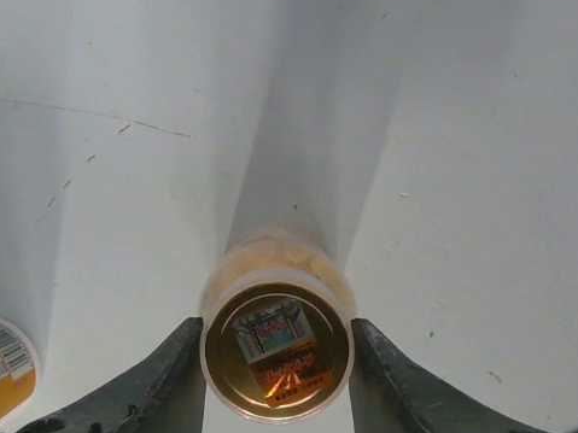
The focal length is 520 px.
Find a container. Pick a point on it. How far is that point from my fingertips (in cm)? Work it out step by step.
Where the fingertips would meet: at (280, 332), depth ≈ 14.9 cm
Container: at (279, 300), depth ≈ 13.7 cm
Forward = object depth − fingertip depth = 13.7 − 14.9 = -1.2 cm
Right of the fingertips ≈ 0.0 cm
Down from the fingertips ≈ -1.0 cm
Distance = √(forward² + right² + down²) = √((-1.2)² + 0.0² + (-1.0)²) = 1.6 cm
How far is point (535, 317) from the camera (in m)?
0.22
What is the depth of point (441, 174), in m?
0.22
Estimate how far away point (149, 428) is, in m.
0.08
